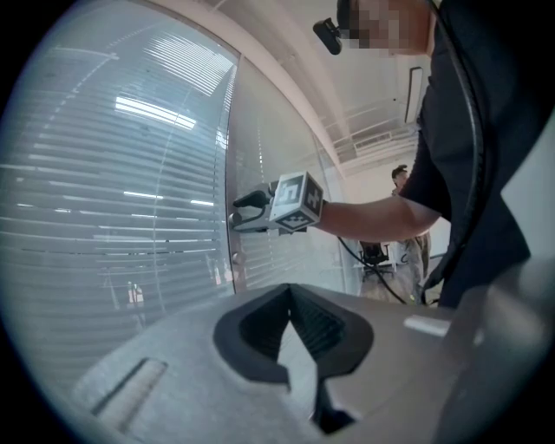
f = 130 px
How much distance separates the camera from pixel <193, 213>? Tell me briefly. It's 25.9 cm away.
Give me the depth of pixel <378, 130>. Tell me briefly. Maybe 219.9 cm.
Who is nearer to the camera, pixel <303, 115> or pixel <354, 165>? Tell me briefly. Pixel <303, 115> is in front.
